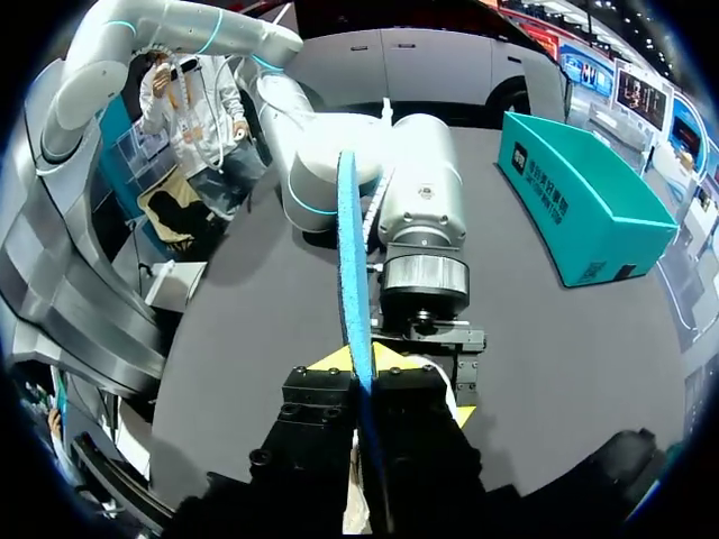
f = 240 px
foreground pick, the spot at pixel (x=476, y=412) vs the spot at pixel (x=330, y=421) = the spot at pixel (x=330, y=421)
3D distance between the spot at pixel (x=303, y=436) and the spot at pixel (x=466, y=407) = 16.9cm
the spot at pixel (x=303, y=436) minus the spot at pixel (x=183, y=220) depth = -137.1cm
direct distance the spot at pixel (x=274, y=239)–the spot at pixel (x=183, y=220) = 160.4cm
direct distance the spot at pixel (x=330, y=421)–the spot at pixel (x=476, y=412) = 21.1cm
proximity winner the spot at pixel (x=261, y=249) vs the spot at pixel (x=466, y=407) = the spot at pixel (x=466, y=407)
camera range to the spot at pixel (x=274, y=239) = 40.8cm
